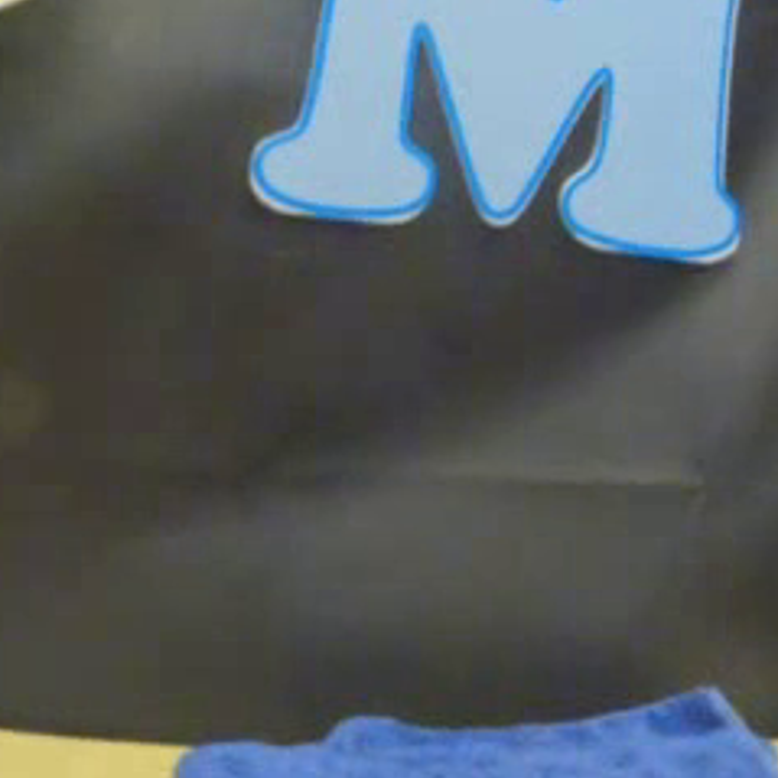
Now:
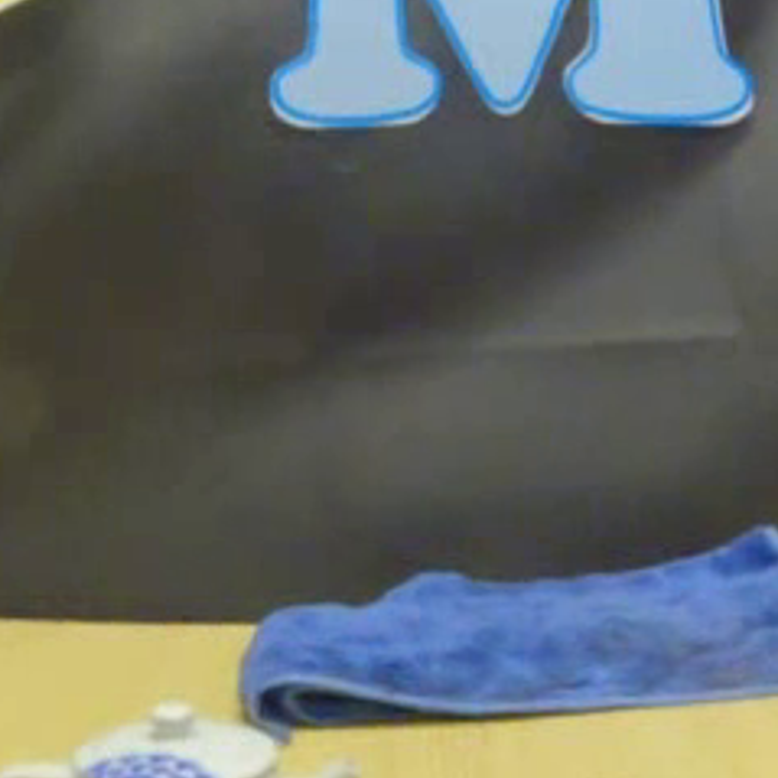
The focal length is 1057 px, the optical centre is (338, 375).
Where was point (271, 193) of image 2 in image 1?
[227, 277]
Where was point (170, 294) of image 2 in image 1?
[99, 372]
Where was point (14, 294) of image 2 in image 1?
out of view
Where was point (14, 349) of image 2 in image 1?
out of view
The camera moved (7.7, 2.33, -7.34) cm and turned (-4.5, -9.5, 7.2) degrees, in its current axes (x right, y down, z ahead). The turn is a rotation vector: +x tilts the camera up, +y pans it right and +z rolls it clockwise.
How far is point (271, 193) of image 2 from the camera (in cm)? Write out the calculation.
In image 1: (227, 277)
Lens distortion: too large to triangulate
Depth by eye: about 74.6 cm
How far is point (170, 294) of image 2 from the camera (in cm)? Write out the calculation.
In image 1: (99, 372)
Lens distortion: too large to triangulate
Depth by eye: about 74.9 cm
